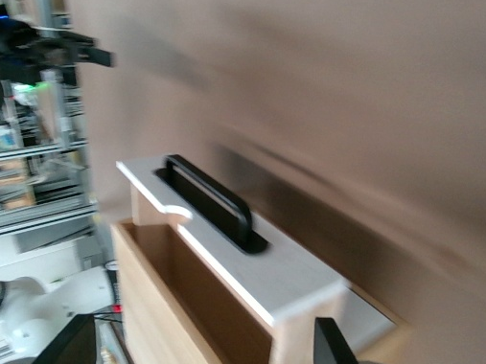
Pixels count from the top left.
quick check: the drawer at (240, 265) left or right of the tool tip right
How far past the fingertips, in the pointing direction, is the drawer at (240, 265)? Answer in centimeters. 13.1 centimeters
